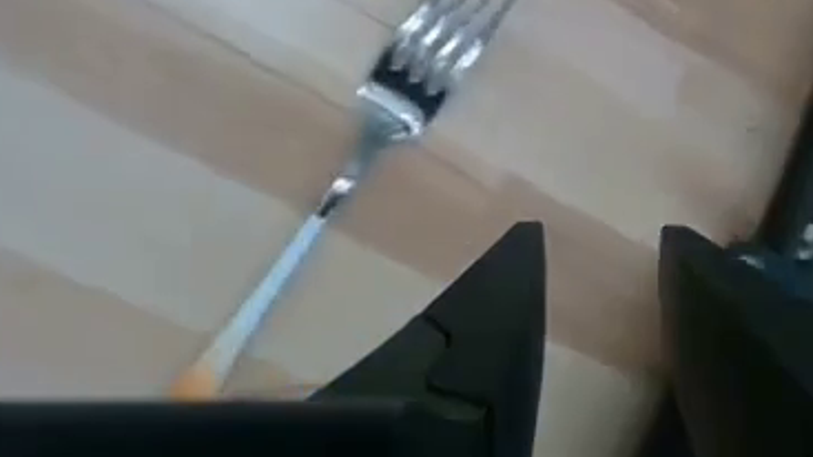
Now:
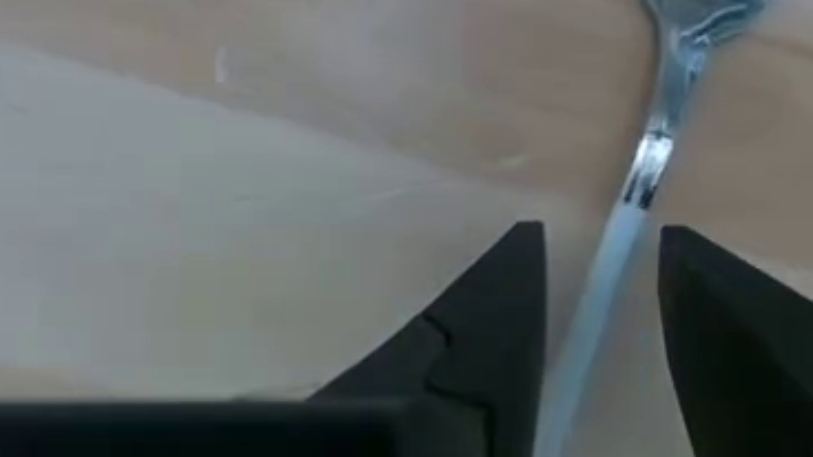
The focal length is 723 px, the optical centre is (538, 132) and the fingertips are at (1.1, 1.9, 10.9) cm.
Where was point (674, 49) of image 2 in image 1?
[370, 139]
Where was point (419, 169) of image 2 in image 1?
[212, 175]
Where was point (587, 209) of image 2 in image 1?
[297, 210]
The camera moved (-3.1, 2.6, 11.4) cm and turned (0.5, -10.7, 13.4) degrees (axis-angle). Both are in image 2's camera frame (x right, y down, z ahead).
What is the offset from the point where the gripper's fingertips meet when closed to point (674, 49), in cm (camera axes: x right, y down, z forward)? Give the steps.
Same point in image 1: (370, 139)
Lens distortion: small
Without the rotation = (370, 139) rotated by (-0.5, 10.7, -13.4) degrees = (513, 167)
Disparity in x = 513 − 674 = -161 px
Pixels from centre = 513 − 538 = -25 px
Depth = (focal length × move right − pixels from centre × move ahead) ÷ disparity = (723 × (-3.1) − (-25) × 11.4) ÷ (-161) = (-2241.3 − (-285)) ÷ (-161) = -1956.3 ÷ (-161) = 12.2 cm
Right of the camera = (x − centre x) × depth ÷ focal length = (674 − 538) × 12.2 ÷ 723 = 2.3 cm
Down from the camera = (y − centre y) × depth ÷ focal length = (49 − 132) × 12.2 ÷ 723 = -1.4 cm
Offset = (right, down, depth) − fingertips = (2.3, -1.4, 12.2) − (1.1, 1.9, 10.9) = (1.2, -3.3, 1.3) cm
Is that point where the fingertips would close? no
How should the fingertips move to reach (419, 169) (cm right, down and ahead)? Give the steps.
Same point in image 1: (212, 175)
Lens distortion: small
Without the rotation = (212, 175) rotated by (-0.5, 10.7, -13.4) degrees = (380, 233)
Disparity in y = 233 − 169 = 64 px
Pixels from centre = 233 − 132 = 101 px
Depth = (focal length × move down − pixels from centre × move ahead) ÷ disparity = (723 × 2.6 − 101 × 11.4) ÷ 64 = (1879.8 − 1151.4) ÷ 64 = 728.4 ÷ 64 = 11.4 cm
Right of the camera = (x − centre x) × depth ÷ focal length = (419 − 538) × 11.4 ÷ 723 = -1.9 cm
Down from the camera = (y − centre y) × depth ÷ focal length = (169 − 132) × 11.4 ÷ 723 = 0.6 cm
Offset = (right, down, depth) − fingertips = (-1.9, 0.6, 11.4) − (1.1, 1.9, 10.9) = (-3.0, -1.3, 0.5) cm
Is that point where the fingertips would close? maybe
